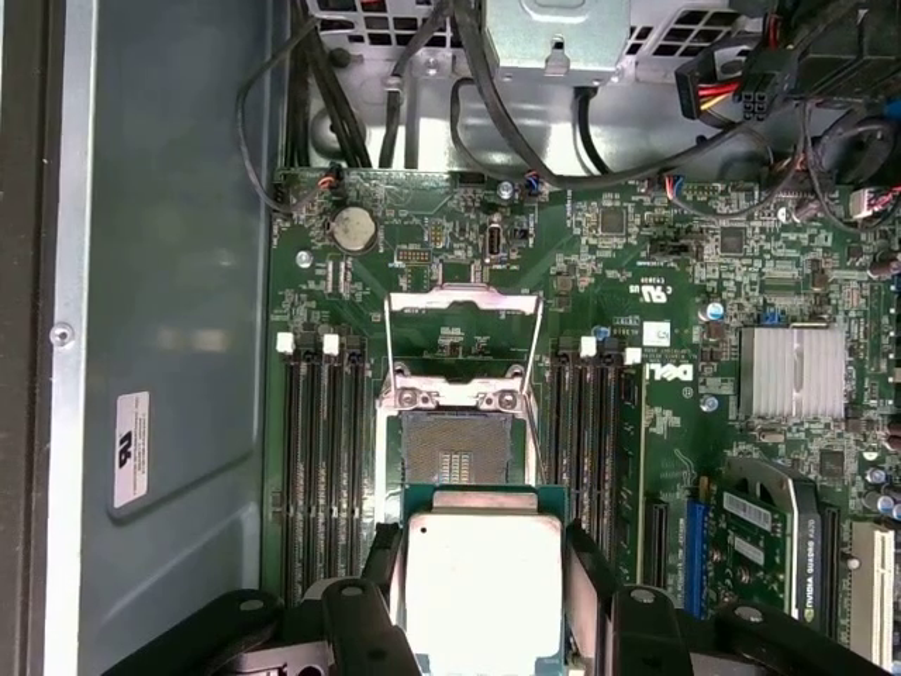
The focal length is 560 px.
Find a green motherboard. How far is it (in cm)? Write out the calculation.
Position in the image: (658, 317)
Edges: (267, 378), (886, 423)
Size in the image = sqrt((886 - 267)^2 + (423 - 378)^2) = 621 px
True size: about 29.8 cm
Distance from the camera = focal length * true size / size in the image = 560 * 29.8 / 621 = 26.9 cm
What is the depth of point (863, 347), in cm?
26.7
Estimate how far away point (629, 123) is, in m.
0.28
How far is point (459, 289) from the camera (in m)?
0.20
